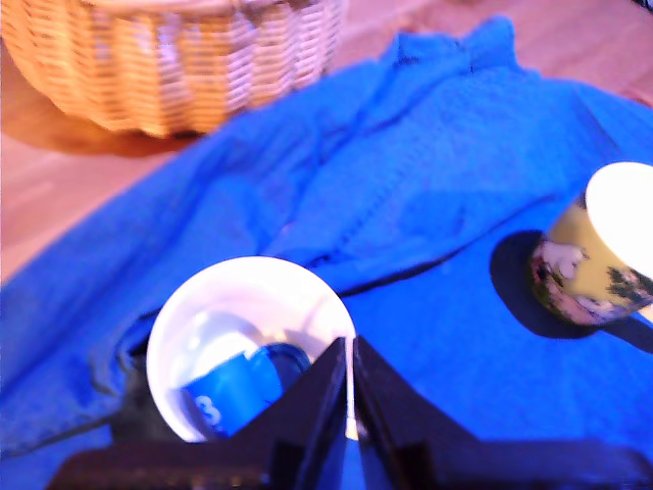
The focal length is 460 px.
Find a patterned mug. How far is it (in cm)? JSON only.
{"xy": [590, 273], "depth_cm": 26.3}
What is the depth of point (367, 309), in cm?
28.5
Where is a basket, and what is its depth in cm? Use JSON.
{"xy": [161, 68], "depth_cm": 25.6}
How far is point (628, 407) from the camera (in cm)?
27.8
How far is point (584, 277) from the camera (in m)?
0.268
